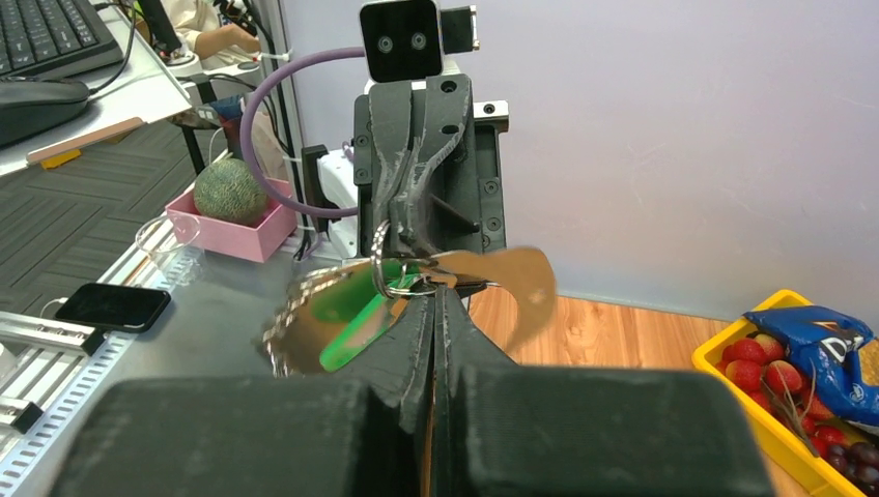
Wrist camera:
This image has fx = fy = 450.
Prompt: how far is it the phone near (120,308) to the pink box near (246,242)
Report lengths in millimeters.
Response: 200 millimeters

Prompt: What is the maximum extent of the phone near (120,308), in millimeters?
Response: 146 millimeters

